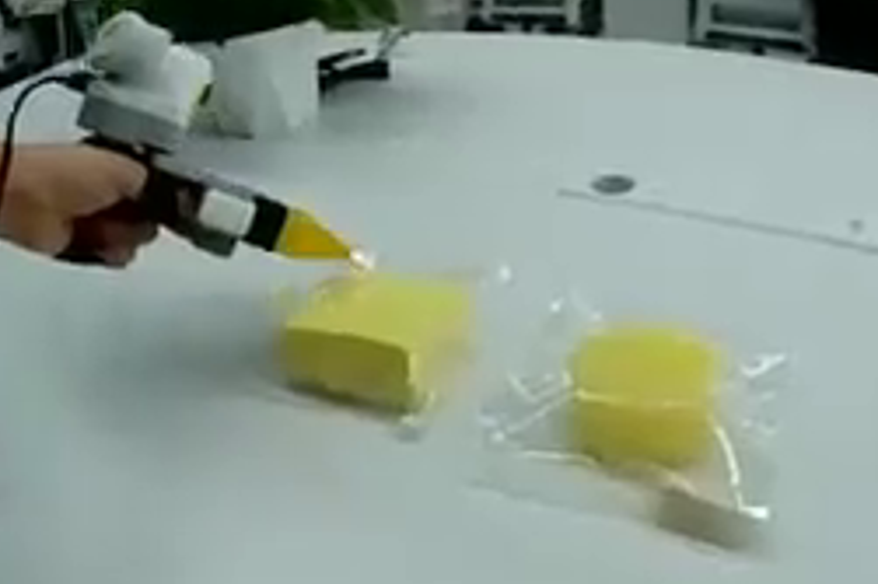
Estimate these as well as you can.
Quick one: depth of the bagged yellow block @ x=372, y=337?
1: 40 cm
2: 24 cm
1: 40 cm

Is the bagged yellow block @ x=372, y=337's width under 20 cm?
1: No
2: Yes
2: Yes

